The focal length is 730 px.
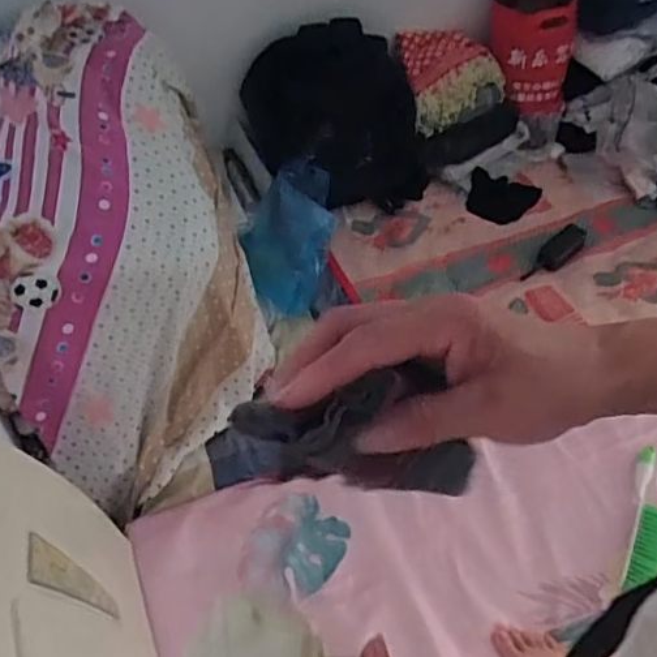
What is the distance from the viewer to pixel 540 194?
6.422 ft

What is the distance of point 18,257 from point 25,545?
0.484 m

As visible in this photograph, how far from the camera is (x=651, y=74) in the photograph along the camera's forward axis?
2109 millimetres

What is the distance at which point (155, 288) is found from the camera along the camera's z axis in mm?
1262

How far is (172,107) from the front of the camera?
1496mm

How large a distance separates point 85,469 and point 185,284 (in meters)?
0.399

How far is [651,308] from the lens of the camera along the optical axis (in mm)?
1650

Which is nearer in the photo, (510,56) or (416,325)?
(416,325)

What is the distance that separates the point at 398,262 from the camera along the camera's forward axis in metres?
1.779

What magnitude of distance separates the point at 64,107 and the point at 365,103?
740mm

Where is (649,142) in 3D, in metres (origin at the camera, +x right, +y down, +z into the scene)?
(0.868, -0.502, 1.932)

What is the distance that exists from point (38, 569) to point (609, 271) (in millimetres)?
1440

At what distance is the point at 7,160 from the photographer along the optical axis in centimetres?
122.8

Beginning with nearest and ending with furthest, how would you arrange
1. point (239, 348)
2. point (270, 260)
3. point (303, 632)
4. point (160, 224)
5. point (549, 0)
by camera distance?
1. point (303, 632)
2. point (160, 224)
3. point (239, 348)
4. point (270, 260)
5. point (549, 0)

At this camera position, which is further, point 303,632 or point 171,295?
point 171,295

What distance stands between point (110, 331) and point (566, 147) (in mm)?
1395

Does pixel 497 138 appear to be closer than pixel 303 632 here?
No

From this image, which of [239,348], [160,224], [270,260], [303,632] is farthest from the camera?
[270,260]

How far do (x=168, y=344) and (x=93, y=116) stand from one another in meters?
0.423

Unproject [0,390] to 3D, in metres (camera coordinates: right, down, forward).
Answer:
(-0.548, 0.103, 1.247)

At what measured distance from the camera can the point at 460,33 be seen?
1.844 metres

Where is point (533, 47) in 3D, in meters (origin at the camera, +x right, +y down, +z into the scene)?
(0.540, -0.738, 1.890)

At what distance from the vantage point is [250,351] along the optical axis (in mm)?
1423
